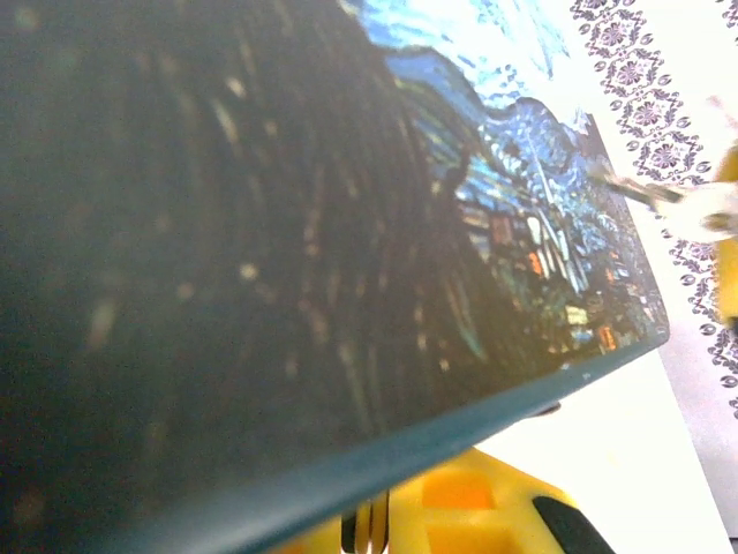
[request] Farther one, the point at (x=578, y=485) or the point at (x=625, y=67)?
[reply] point at (x=625, y=67)
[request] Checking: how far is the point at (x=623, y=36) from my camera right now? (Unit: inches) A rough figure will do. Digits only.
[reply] 23
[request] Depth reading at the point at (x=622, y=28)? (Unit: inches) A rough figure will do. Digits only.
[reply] 23
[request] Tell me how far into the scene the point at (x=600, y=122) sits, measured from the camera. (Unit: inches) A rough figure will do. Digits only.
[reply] 23
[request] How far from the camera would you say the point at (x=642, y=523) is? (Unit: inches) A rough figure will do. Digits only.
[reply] 11
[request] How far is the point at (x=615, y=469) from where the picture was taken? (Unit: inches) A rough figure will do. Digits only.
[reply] 10
